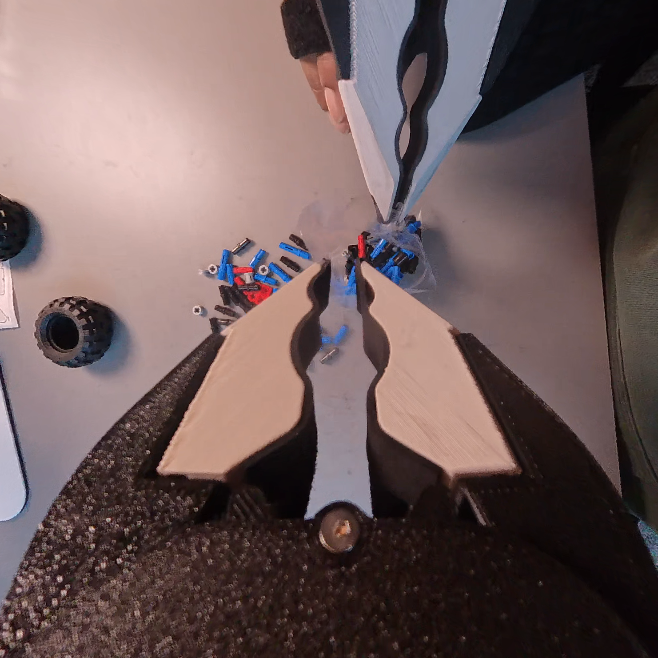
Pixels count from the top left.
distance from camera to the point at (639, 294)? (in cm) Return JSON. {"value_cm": 19}
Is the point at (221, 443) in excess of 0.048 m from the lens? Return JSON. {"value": true}
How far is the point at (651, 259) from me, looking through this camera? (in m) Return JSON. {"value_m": 0.19}
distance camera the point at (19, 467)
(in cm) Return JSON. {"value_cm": 35}
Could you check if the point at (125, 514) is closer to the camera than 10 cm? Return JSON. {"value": true}
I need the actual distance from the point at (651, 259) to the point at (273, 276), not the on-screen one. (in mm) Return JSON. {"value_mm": 238}
